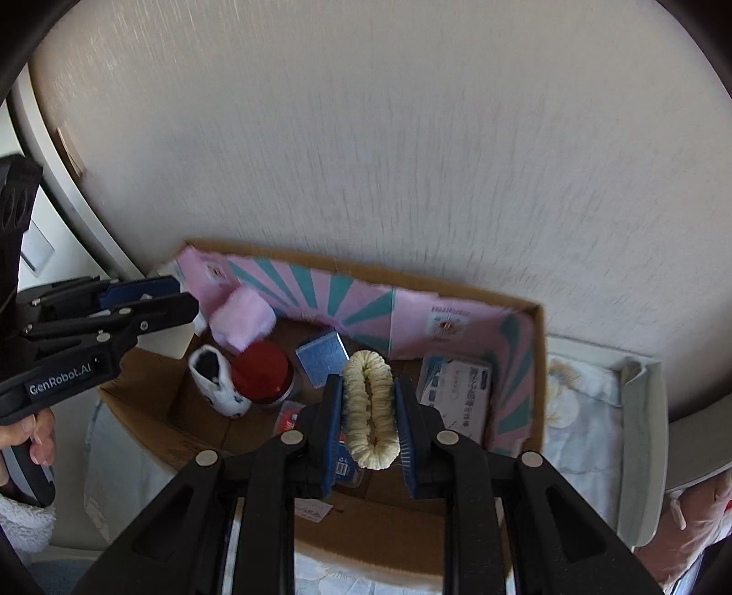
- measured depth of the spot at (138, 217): 0.257 m
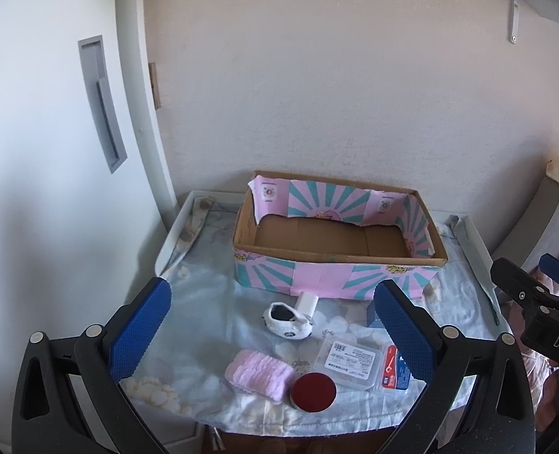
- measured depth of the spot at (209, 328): 0.363 m
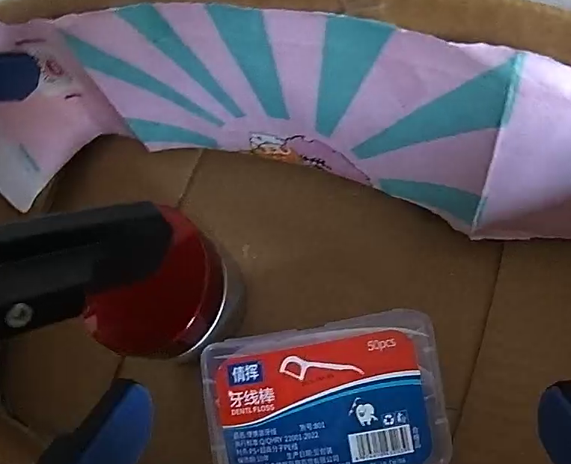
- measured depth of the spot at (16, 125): 0.201 m
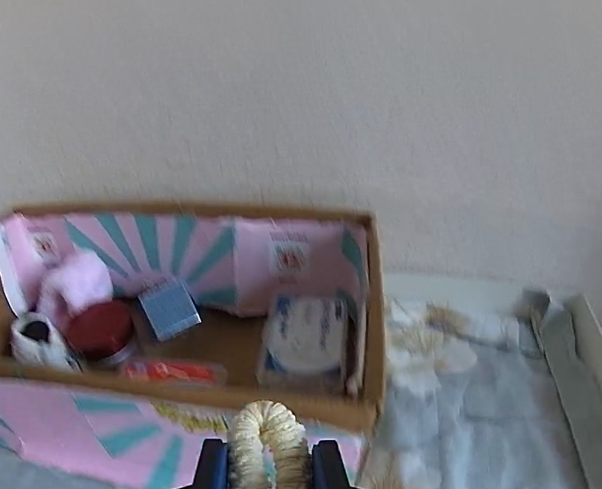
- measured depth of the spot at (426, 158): 0.319 m
